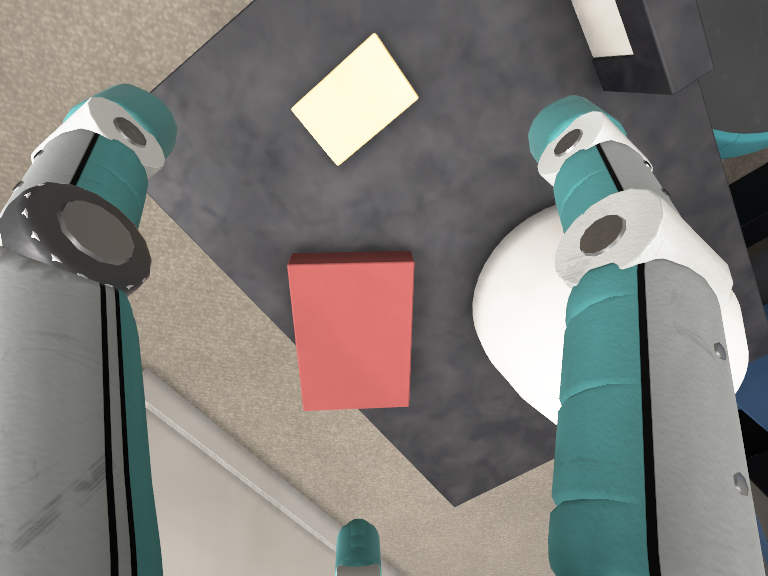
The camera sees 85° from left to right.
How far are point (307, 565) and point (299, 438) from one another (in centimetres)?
37.0

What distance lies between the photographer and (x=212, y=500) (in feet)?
3.565

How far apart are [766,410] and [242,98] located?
2.321 feet

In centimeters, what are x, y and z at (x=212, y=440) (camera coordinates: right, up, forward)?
(-48.1, -42.7, 117.7)

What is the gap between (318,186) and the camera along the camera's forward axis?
0.389 meters

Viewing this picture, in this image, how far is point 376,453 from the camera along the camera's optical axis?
51.96 inches

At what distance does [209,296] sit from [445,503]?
105.1 centimetres

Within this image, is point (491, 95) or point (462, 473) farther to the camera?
point (462, 473)

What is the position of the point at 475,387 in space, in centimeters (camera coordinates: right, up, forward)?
(11.1, -12.1, 51.0)

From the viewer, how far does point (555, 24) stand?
0.343m

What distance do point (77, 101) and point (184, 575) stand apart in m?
1.015

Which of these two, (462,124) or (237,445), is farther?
(237,445)

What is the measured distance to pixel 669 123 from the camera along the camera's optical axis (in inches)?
15.11

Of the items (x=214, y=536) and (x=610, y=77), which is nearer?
(x=610, y=77)

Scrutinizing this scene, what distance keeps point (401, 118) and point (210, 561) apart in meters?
1.092

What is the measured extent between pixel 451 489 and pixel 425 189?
1.402ft

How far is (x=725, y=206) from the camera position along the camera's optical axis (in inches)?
16.69

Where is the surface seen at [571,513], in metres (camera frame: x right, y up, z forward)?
(0.019, -0.023, 0.043)

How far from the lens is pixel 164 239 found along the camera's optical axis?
967 mm

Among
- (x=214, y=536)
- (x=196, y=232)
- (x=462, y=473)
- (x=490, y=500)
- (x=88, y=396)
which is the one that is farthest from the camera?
(x=490, y=500)

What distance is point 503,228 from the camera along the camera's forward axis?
0.420m

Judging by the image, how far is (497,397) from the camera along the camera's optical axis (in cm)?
52.0

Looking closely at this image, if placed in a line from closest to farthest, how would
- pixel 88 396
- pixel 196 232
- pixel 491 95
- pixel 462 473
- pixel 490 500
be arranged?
pixel 88 396 < pixel 491 95 < pixel 196 232 < pixel 462 473 < pixel 490 500
